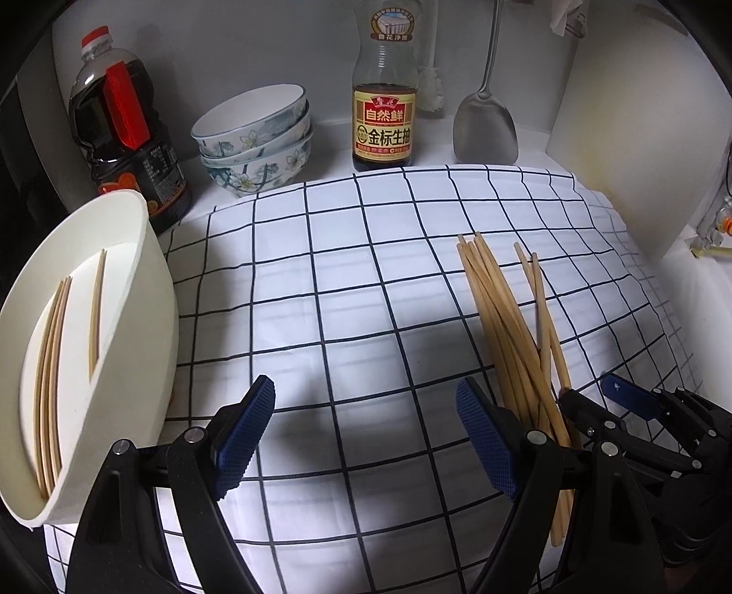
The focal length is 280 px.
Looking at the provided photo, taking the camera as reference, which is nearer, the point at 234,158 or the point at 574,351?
the point at 574,351

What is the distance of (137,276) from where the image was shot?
104 mm

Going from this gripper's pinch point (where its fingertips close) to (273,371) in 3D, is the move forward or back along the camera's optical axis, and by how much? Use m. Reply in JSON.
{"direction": "forward", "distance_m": 0.031}

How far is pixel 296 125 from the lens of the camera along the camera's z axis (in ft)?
0.667

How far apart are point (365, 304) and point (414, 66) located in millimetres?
233

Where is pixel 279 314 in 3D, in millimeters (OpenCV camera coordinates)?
(-58, 6, 184)

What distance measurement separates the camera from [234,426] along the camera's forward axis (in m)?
0.076

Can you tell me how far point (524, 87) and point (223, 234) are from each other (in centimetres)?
45.7

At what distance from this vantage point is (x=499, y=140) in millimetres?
259

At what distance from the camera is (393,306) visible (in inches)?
7.44

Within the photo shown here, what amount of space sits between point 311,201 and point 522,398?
22.2cm

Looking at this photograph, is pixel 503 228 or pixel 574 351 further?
pixel 503 228

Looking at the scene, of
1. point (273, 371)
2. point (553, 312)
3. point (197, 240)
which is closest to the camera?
point (273, 371)

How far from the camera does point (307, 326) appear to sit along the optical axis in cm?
18.0

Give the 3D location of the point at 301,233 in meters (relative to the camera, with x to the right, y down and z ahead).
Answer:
(-0.053, -0.059, 0.221)

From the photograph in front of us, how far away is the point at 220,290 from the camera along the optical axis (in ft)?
0.639

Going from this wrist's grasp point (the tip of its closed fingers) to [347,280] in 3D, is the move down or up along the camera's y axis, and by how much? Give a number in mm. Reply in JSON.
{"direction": "up", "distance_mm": 53}

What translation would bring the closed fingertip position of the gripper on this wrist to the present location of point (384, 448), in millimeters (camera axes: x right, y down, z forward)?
(10, 43, 8)

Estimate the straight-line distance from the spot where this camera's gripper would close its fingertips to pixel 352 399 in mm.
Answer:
31

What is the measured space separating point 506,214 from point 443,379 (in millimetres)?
185

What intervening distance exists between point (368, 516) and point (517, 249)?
23.2 centimetres

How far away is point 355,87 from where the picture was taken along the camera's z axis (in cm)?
20.9

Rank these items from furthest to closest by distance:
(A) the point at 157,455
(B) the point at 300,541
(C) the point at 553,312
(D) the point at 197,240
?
(D) the point at 197,240, (C) the point at 553,312, (B) the point at 300,541, (A) the point at 157,455

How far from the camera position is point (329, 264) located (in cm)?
20.9

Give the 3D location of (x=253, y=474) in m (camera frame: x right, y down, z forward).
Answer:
(-0.062, 0.094, 0.126)

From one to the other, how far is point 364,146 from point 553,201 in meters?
0.223

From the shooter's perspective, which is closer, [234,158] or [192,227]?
[234,158]
